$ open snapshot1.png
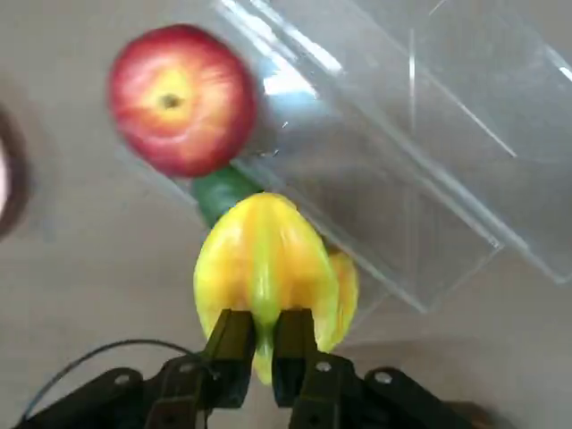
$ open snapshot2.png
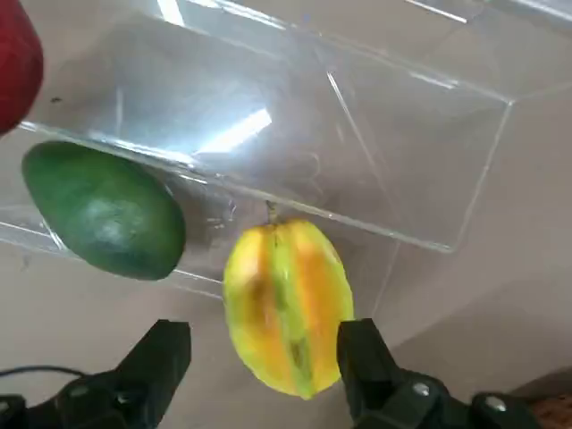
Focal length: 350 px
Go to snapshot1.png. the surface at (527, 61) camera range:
29.6 centimetres
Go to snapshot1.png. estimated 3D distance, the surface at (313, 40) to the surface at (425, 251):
23.1 centimetres
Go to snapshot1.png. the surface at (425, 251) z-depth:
35.7 centimetres
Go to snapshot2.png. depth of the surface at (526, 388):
29.7 centimetres
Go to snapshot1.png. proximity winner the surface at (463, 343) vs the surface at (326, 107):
the surface at (326, 107)
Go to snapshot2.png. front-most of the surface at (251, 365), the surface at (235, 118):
the surface at (251, 365)
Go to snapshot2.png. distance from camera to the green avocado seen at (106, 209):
16.5 centimetres
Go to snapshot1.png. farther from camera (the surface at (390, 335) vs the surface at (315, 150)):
the surface at (390, 335)
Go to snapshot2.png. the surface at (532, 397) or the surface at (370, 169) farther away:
the surface at (532, 397)
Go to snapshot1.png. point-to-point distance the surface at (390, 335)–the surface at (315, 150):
22.6 centimetres
